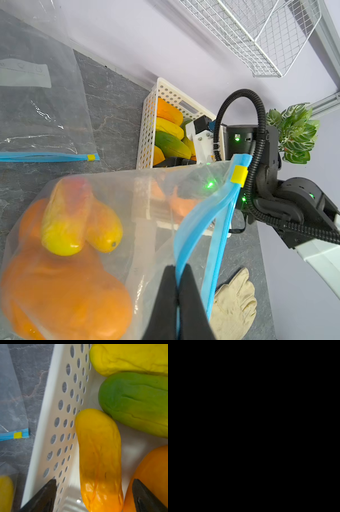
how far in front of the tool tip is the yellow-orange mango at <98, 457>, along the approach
~0.013m.
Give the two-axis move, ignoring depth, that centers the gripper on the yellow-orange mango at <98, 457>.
Right: 0.005m, then up: 0.021m.
